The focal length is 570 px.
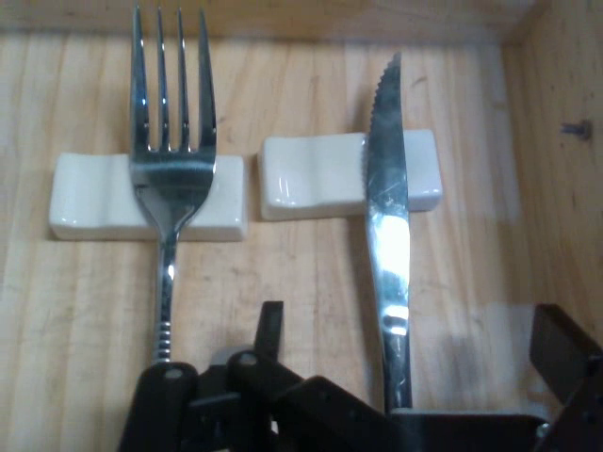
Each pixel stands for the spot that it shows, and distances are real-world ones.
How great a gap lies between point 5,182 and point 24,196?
11mm

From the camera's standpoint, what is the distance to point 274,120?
0.257 m

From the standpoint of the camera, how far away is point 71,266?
23.0cm

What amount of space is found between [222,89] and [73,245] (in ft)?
0.309

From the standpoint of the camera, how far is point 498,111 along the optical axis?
0.267 m

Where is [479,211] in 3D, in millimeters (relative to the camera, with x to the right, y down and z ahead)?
(78, -6, 251)

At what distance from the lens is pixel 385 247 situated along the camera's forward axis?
0.232 meters

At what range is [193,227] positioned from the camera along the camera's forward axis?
0.737 feet

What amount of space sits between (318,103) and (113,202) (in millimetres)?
102

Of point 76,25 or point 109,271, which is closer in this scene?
point 109,271

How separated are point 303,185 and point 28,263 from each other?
0.374ft

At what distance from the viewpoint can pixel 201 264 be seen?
0.768 feet

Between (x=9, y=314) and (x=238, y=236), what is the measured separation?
0.093m

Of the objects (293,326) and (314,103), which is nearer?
(293,326)

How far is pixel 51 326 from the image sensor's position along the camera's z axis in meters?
0.222

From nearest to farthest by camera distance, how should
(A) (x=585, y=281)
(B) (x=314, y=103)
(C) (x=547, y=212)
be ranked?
1. (A) (x=585, y=281)
2. (C) (x=547, y=212)
3. (B) (x=314, y=103)

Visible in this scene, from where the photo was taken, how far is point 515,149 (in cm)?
26.0

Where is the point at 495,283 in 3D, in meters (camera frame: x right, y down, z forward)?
(0.081, 0.025, 0.242)

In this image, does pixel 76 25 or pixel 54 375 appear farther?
pixel 76 25

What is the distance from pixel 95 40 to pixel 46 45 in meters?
0.022

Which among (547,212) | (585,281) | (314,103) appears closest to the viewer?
(585,281)

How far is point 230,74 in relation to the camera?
26.2cm

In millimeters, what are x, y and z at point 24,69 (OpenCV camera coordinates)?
(-123, -69, 255)
